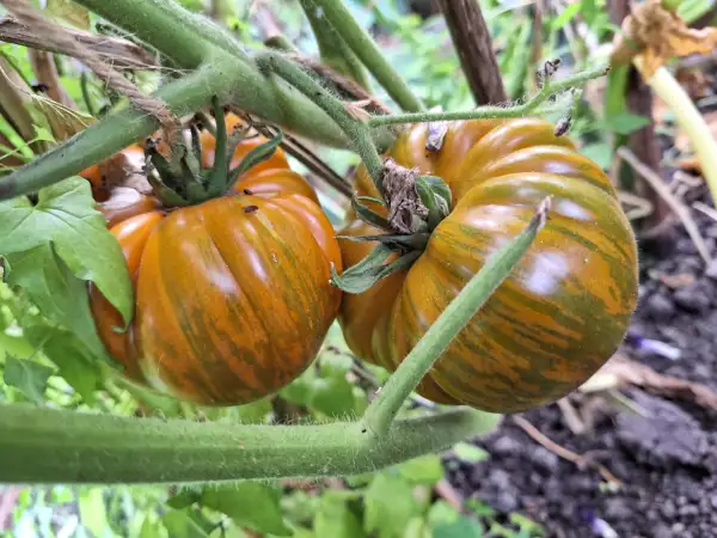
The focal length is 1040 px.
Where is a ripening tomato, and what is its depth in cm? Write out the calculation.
Pixel: (538, 291)
Endpoints: (457, 403), (552, 126)
Size in pixels = sqrt((552 - 457)**2 + (403 - 126)**2) = 293 px
True size ~ 8.4 cm
Distance from the camera = focal length * true size / size in pixels = 1040 * 8.4 / 293 = 29.8 cm
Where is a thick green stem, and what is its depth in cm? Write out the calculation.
Pixel: (449, 328)
Endpoints: (368, 428), (547, 199)
Size in pixels = sqrt((547 - 368)**2 + (428 - 199)**2) = 291 px
True size ~ 7.0 cm
Distance from the camera = focal length * true size / size in pixels = 1040 * 7.0 / 291 = 25.0 cm
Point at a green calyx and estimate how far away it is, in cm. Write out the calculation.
Pixel: (190, 171)
Endpoints: (149, 183), (282, 135)
Size in pixels = sqrt((282 - 149)**2 + (183 - 135)**2) = 141 px
True size ~ 4.4 cm
Distance from the camera = focal length * true size / size in pixels = 1040 * 4.4 / 141 = 32.5 cm
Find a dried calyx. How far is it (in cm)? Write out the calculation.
Pixel: (399, 225)
Endpoints: (351, 292), (429, 176)
Size in pixels = sqrt((429 - 351)**2 + (292 - 176)**2) = 140 px
True size ~ 4.2 cm
Distance from the camera = focal length * true size / size in pixels = 1040 * 4.2 / 140 = 31.2 cm
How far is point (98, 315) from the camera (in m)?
0.309
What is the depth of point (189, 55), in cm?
30.2
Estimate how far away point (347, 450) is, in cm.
26.2
